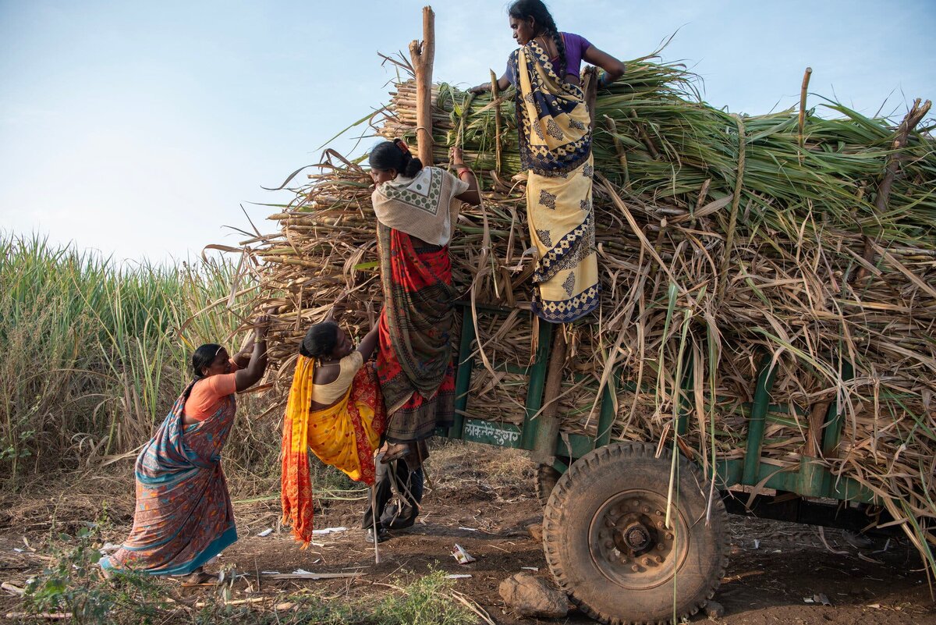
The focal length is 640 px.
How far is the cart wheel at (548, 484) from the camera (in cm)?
452.3
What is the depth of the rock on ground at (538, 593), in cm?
308.8
